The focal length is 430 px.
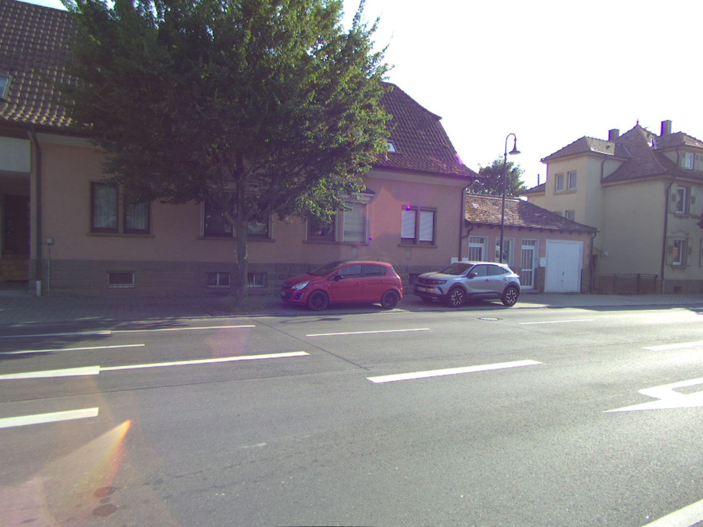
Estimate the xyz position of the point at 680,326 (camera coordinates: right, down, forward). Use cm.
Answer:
(820, 151, 1128)

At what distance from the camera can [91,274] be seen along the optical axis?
13156 millimetres

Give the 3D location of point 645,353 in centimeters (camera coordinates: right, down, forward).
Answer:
(494, 147, 758)

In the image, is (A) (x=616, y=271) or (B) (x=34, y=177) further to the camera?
(A) (x=616, y=271)

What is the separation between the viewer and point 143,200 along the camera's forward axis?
11.4m

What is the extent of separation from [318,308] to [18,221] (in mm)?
12039

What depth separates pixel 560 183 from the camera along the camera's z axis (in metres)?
29.3

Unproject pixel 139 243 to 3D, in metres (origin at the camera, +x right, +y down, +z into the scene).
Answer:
(-6.93, -0.64, 13.77)

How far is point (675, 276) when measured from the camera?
2658 cm

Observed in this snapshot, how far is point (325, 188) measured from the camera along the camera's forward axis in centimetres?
1351

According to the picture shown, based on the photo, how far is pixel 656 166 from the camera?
1018 inches

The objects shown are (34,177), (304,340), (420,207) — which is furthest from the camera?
(420,207)

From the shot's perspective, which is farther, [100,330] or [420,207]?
[420,207]

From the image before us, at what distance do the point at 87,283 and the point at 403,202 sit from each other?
1198 centimetres

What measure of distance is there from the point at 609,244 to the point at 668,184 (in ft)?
14.4

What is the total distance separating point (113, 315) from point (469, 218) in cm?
1467

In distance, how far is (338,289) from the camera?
43.2 ft

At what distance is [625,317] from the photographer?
12984 mm

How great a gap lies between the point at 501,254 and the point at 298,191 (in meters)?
14.2

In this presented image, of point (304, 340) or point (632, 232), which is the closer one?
point (304, 340)

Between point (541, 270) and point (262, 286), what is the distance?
14.1m

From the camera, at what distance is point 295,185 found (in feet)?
43.2

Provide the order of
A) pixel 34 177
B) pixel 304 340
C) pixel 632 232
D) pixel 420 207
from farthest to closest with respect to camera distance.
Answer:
pixel 632 232, pixel 420 207, pixel 34 177, pixel 304 340
